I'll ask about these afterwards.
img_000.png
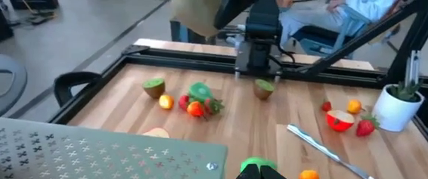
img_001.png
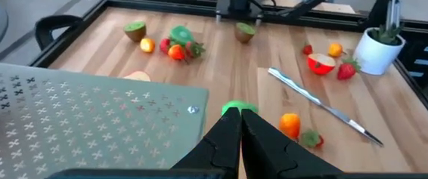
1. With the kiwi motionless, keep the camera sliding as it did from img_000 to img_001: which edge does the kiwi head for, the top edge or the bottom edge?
the top edge
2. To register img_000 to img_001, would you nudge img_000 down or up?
up
